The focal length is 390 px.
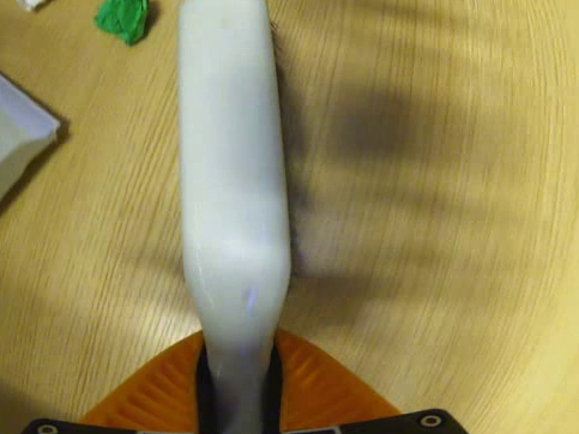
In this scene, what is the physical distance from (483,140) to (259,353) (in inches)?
6.19

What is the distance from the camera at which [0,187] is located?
0.533 feet

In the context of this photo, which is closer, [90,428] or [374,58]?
[90,428]

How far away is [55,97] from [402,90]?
19.1 centimetres

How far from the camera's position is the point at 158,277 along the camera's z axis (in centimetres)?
17.9

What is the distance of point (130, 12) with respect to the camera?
0.165 m

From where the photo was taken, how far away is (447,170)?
0.179 metres

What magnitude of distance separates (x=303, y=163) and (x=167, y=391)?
12.6cm

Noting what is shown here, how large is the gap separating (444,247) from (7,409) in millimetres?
297

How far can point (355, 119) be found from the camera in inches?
7.04

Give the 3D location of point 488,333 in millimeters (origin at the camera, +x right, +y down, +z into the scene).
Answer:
(110, 75, 181)

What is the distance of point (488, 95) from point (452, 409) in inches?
7.75

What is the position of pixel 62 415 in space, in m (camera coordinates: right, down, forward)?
(-0.131, 0.150, 0.181)

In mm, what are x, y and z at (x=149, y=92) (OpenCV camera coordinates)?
(-71, -72, 178)

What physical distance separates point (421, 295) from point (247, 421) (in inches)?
4.29

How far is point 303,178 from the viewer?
17.9 cm

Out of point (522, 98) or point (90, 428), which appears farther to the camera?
point (522, 98)

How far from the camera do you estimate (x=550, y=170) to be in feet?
0.589

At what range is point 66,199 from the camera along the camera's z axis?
0.585 feet

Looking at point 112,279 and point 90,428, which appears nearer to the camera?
point 90,428

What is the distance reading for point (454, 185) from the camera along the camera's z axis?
17.9 centimetres
